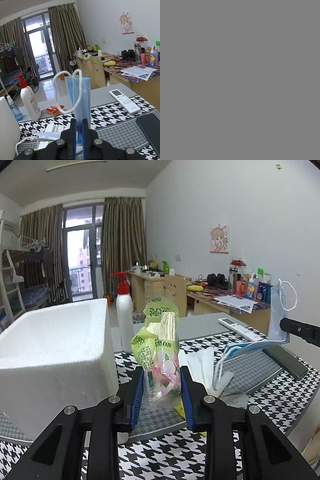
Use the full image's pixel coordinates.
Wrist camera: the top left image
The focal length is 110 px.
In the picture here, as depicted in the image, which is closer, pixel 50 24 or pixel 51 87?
pixel 51 87

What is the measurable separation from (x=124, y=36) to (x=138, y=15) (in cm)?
47.1

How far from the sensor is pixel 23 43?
327.9cm

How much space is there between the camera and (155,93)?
2.352ft

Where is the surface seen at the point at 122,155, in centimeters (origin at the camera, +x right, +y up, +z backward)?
(3.2, -5.3, -5.6)

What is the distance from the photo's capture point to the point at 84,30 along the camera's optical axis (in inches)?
131.22

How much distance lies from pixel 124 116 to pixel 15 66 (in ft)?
13.397

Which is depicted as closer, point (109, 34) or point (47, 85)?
point (109, 34)

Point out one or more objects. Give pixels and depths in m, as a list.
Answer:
- remote control (124,100): 0.384 m
- dark phone (156,133): 0.204 m
- folded blue face mask (82,94): 0.106 m

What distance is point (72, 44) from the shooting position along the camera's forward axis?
3.661m

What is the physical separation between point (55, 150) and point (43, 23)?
4.257m

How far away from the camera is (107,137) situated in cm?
25.8

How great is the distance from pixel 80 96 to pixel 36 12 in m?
4.332

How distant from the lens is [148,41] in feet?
3.104

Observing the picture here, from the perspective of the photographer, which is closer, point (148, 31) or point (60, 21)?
point (148, 31)

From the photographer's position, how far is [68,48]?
3679 millimetres

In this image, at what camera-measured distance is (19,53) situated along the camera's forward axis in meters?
3.166

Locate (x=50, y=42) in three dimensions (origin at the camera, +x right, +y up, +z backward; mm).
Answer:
(-1102, 1452, -3669)
